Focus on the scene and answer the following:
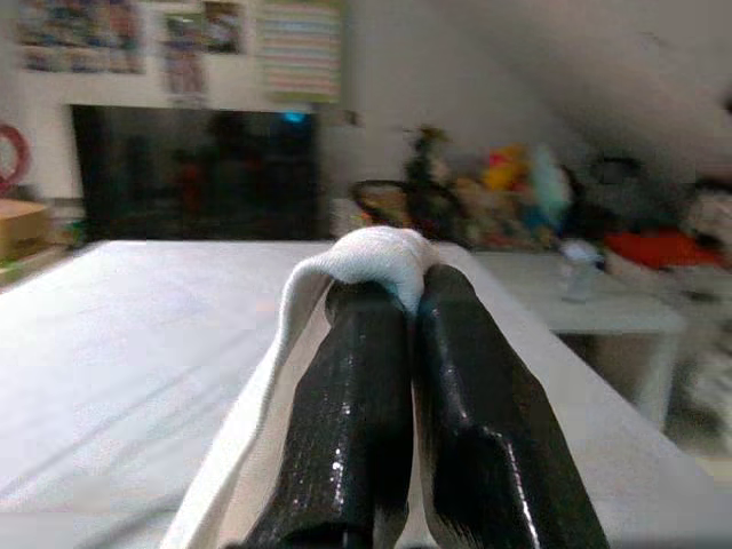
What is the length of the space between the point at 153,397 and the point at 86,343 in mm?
157

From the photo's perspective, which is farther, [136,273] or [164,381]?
[136,273]

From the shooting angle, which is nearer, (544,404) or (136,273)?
(544,404)

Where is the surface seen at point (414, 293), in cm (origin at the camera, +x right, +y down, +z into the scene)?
(0.8, 0.4, 8.1)

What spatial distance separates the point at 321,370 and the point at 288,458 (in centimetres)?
1.2

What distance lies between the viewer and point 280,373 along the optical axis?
97 millimetres

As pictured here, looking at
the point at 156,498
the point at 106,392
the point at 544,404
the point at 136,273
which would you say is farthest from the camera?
the point at 136,273

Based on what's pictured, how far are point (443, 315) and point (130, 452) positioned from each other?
365 millimetres

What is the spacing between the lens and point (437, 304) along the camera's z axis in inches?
2.99

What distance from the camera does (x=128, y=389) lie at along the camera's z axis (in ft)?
1.434

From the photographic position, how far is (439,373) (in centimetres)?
6.5

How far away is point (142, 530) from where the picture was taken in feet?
0.942

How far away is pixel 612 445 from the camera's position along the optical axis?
0.391 meters

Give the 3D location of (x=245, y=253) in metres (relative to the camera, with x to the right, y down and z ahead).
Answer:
(-0.243, -0.034, 0.936)

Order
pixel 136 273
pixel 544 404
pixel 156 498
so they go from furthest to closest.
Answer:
pixel 136 273, pixel 156 498, pixel 544 404

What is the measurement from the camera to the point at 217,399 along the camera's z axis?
427 mm

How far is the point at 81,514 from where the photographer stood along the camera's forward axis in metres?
0.296

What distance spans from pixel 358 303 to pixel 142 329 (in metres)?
0.561

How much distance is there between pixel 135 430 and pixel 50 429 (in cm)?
6.6

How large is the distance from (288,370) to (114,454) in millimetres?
329

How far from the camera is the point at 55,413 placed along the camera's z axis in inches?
15.55

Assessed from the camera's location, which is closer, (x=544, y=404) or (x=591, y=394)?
(x=544, y=404)

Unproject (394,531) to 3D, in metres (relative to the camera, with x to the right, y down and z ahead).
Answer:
(0.004, 0.037, 0.065)
